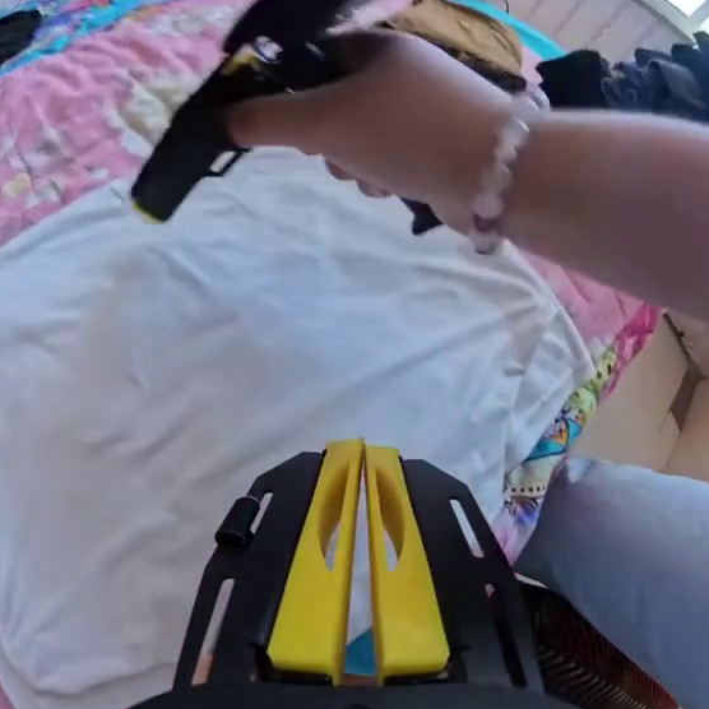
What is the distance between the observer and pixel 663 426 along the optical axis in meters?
1.252

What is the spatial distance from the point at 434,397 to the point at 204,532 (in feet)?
0.619

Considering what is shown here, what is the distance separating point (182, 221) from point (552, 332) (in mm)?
355

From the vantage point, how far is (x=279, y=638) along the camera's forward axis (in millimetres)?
53

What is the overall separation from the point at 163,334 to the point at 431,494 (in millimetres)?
228

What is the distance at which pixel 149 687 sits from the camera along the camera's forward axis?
146 millimetres

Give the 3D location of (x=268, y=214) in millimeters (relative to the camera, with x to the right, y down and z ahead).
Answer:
(-74, -123, 303)

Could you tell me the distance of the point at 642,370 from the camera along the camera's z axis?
4.347 ft

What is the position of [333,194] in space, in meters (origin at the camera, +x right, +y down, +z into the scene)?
(-0.020, -0.148, 0.323)

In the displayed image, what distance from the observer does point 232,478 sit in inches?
8.39

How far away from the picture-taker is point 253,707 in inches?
1.42

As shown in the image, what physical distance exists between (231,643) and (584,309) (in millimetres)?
439

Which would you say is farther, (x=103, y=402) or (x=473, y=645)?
(x=103, y=402)

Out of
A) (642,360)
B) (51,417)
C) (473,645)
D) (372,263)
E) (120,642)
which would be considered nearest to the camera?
(473,645)

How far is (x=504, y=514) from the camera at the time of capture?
263mm

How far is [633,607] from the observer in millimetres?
247

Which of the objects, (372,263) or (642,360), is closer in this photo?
(372,263)

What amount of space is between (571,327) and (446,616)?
1.171 ft

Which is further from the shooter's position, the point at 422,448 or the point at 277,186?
the point at 277,186

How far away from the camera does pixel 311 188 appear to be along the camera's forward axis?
32.2 cm

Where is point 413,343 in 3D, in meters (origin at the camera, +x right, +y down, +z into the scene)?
(0.046, -0.009, 0.279)

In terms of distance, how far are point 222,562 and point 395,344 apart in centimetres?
22.2

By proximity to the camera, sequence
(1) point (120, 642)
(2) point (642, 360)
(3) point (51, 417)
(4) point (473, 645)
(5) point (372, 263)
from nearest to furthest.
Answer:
1. (4) point (473, 645)
2. (1) point (120, 642)
3. (3) point (51, 417)
4. (5) point (372, 263)
5. (2) point (642, 360)
